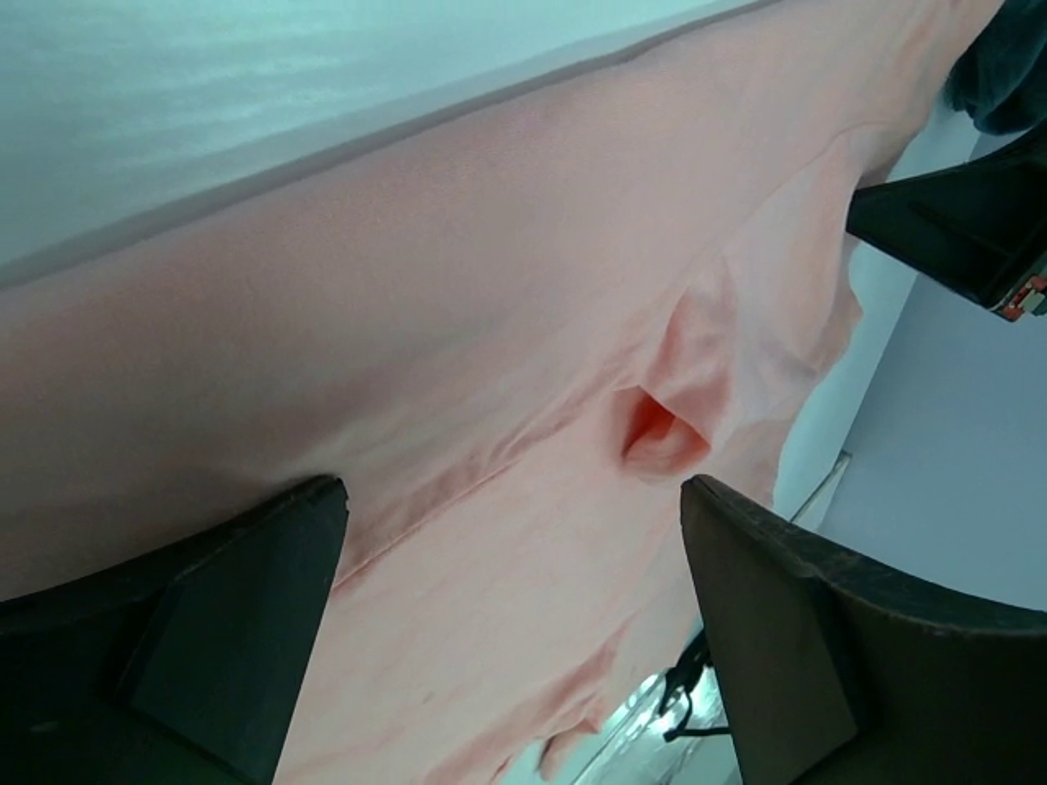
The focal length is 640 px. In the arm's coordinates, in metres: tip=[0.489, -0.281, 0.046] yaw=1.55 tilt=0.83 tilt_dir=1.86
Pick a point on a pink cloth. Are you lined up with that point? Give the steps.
Pink cloth: at (568, 301)
Where the gripper would land if lowered straight down: (441, 429)
Gap right in the image ≈ 0.048 m
Gap up in the image ≈ 0.017 m
Image right, in the arm's axes = (cos(yaw), sin(yaw)) = (cos(1.55), sin(1.55)) = (0.021, 1.000)
Image up, in the arm's axes = (-sin(yaw), cos(yaw)) = (-1.000, 0.021)
Move = gap right * image right + gap up * image up = 0.048 * (0.021, 1.000) + 0.017 * (-1.000, 0.021) = (-0.016, 0.048) m
Goal = tip + move = (0.489, -0.281) + (-0.016, 0.048) = (0.473, -0.233) m
Distance to move = sqrt((-0.016)^2 + 0.048^2) = 0.051 m
Lined up (within 0.02 m)? 0.051 >= 0.02, so no
